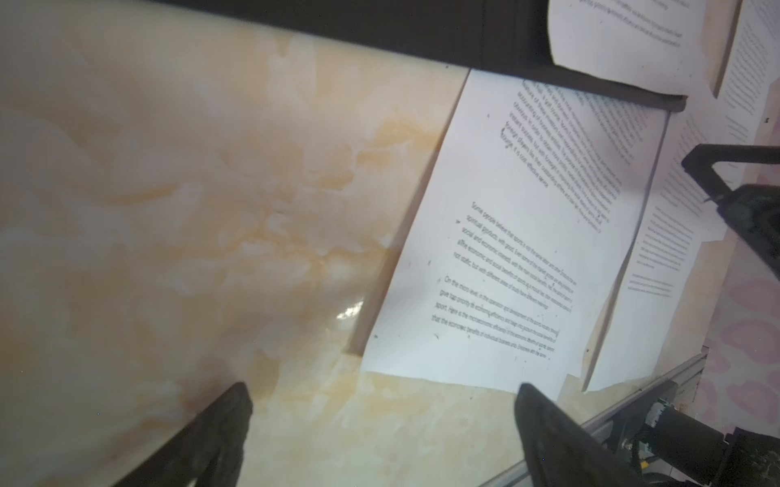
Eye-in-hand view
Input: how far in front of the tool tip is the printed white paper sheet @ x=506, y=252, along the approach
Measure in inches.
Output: 3.2 inches.
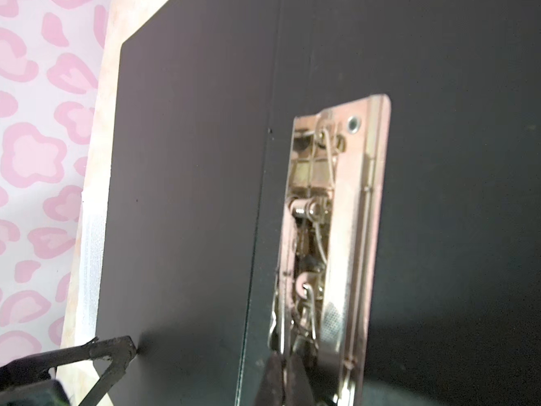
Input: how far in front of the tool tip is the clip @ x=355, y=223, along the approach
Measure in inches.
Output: 0.4 inches.
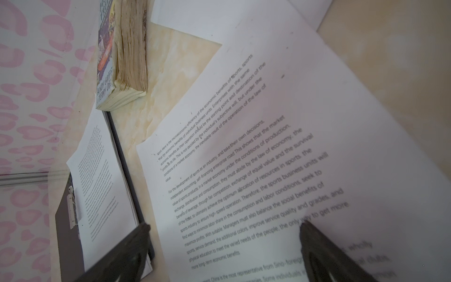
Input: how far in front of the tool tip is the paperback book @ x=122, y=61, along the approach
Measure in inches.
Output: 5.7 inches.
